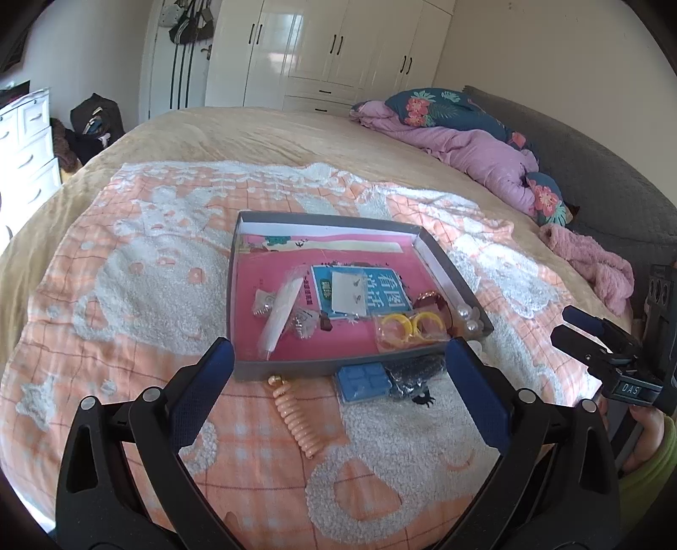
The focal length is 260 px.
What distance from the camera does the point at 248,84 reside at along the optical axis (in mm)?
1934

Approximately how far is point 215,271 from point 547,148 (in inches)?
71.51

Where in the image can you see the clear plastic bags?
[303,324]

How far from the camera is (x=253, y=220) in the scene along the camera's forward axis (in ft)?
1.154

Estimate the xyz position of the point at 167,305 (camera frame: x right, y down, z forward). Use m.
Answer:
(-0.187, 0.039, 0.240)

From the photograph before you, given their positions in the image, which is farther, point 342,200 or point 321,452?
point 342,200

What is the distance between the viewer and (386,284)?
34.9 cm

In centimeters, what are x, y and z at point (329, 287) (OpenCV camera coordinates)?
(-1.0, 2.1, 31.8)

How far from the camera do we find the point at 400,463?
17.5 centimetres

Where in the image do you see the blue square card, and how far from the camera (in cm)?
[362,381], 21.1 cm

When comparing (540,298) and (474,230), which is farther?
(474,230)

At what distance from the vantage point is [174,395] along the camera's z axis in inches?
2.48

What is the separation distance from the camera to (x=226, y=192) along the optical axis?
448 millimetres

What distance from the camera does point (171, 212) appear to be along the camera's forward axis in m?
0.361

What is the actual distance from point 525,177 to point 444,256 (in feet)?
3.305

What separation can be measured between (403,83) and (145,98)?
3.044 m

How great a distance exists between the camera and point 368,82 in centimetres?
220.5

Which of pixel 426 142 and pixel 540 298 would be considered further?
pixel 426 142

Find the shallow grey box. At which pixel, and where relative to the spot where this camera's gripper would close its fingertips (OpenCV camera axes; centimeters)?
[457, 275], offset (17.8, -2.6, 22.9)

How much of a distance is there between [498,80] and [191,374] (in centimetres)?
275.0
